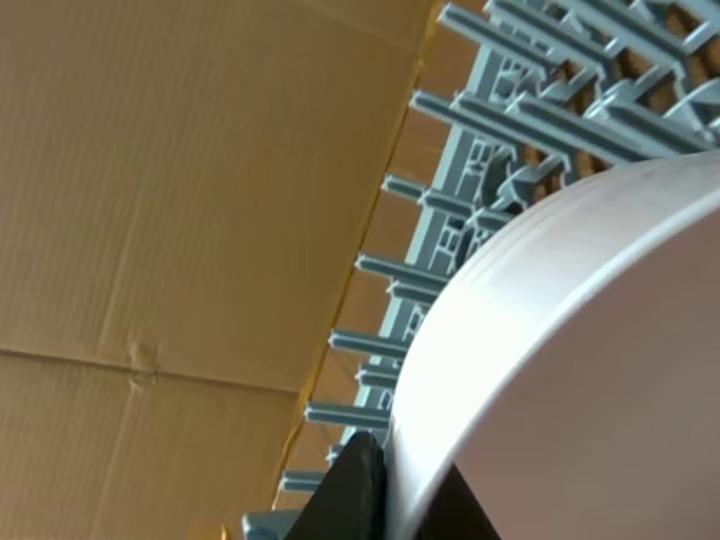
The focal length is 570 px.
[INFO] the surface at [485, 391] depth estimate: 67 millimeters.
[INFO] depth order the surface at [502, 42] vs the surface at [335, 232] - farther: The surface at [335, 232].
[INFO] range to the surface at [440, 478]: 66 millimeters.
[INFO] Euclidean distance the surface at [440, 478] to the surface at [717, 39]: 284 millimeters.
[INFO] distance to the surface at [13, 521] minus distance to the surface at [717, 39]: 315 millimeters.
[INFO] Euclidean distance the surface at [13, 521] to the surface at [335, 232]: 429 millimeters.
[INFO] depth at the surface at [220, 424]: 620 millimeters.
